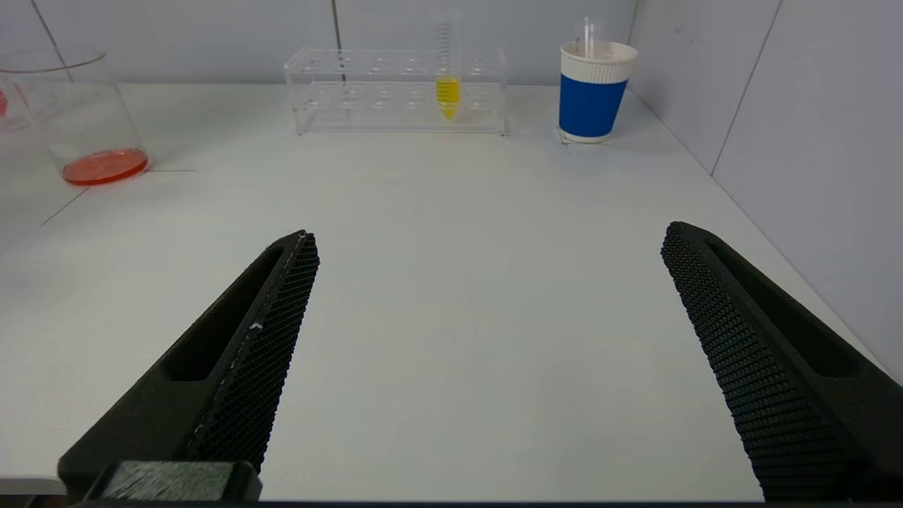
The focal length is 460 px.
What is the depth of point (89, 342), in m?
0.278
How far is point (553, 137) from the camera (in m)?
0.518
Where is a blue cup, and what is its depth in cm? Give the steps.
Location: (597, 73)
Edge pixels: (596, 141), (599, 40)
Apparent size = √((599 − 596)² + (141 − 40)²) = 101 px
Real size ≈ 10.7 cm
Depth = focal length × real size ÷ apparent size = 460 × 10.7 ÷ 101 = 48.7 cm
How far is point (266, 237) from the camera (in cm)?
36.3
